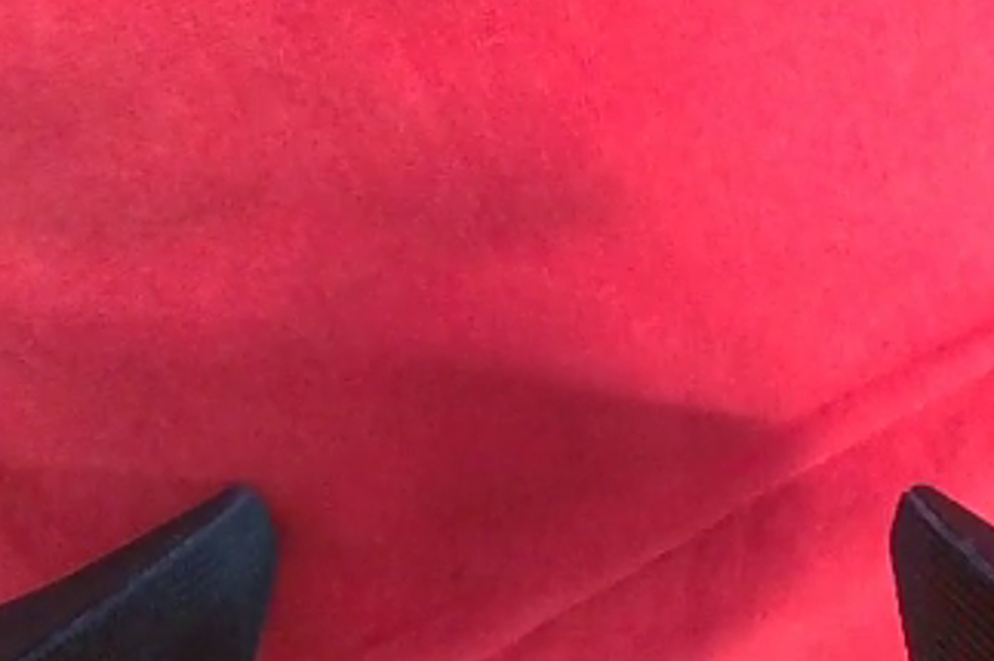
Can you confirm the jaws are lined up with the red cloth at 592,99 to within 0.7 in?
no
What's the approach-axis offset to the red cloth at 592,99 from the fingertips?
3.8 cm
